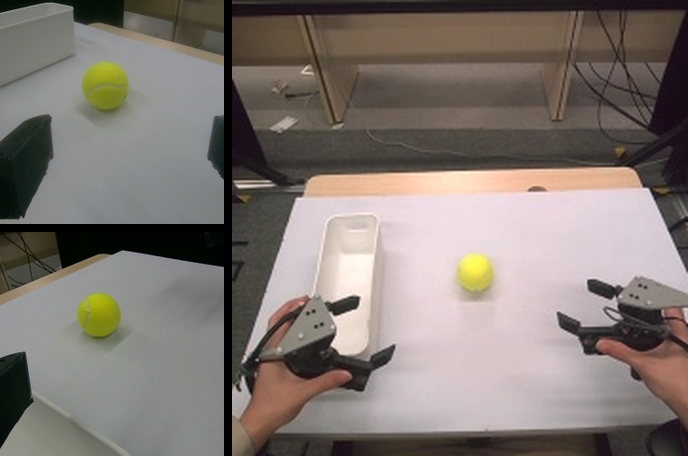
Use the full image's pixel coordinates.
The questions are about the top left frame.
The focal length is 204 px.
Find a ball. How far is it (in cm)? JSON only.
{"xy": [104, 86], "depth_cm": 26.2}
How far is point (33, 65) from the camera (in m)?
0.387
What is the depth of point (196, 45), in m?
2.117
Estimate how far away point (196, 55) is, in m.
0.489
